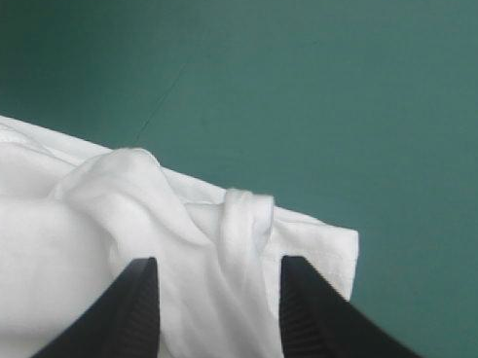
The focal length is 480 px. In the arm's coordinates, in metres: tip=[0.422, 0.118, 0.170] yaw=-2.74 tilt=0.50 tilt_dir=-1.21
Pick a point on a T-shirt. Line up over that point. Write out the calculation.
T-shirt: at (12, 187)
Going straight down, the gripper lands at: (212, 285)
Error right in the picture ≈ -0.075 m
Error up in the picture ≈ 0.030 m
Picture right, in the arm's axes = (cos(yaw), sin(yaw)) = (cos(-2.74), sin(-2.74)) = (-0.920, -0.391)
Picture up, in the arm's axes = (-sin(yaw), cos(yaw)) = (0.391, -0.920)
Move = error right * picture right + error up * picture up = -0.075 * (-0.920, -0.391) + 0.030 * (0.391, -0.920) = (0.081, 0.002) m
Goal = tip + move = (0.422, 0.118) + (0.081, 0.002) = (0.503, 0.120) m
Distance to move = sqrt(0.081^2 + 0.002^2) = 0.081 m
Already lined up (within 0.02 m)? 0.081 >= 0.02, so no
